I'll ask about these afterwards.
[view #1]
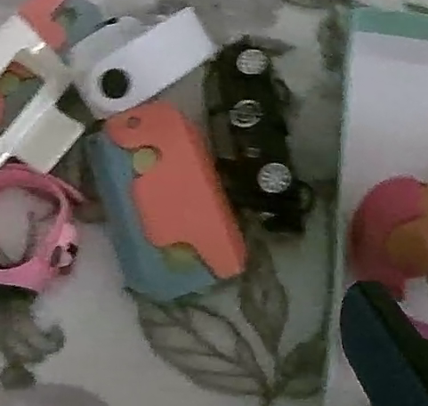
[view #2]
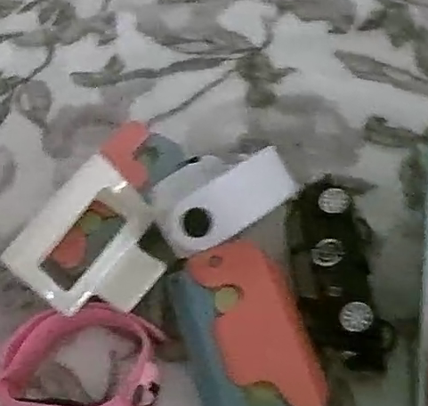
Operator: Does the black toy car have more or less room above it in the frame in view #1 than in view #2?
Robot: less
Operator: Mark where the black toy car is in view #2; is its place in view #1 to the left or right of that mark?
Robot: left
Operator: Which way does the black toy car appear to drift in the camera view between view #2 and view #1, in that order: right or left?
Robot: left
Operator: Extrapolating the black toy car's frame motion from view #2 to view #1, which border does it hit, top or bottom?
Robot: top
